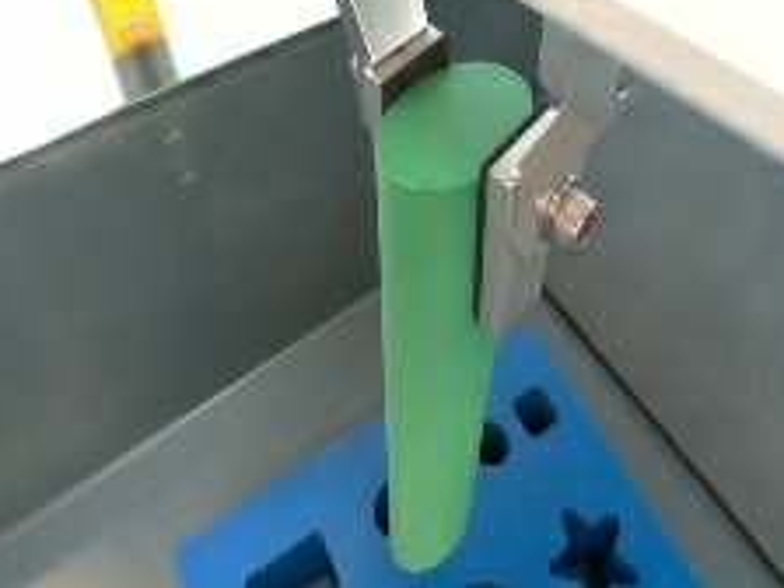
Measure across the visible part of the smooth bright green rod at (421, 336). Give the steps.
Physical span ~ 15.3 cm
Endpoints: (392, 541), (461, 67)
Apparent span = sqrt((461 - 392)**2 + (541 - 67)**2) = 479 px
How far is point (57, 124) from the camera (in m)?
0.291
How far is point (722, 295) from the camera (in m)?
0.349
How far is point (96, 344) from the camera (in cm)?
31.9
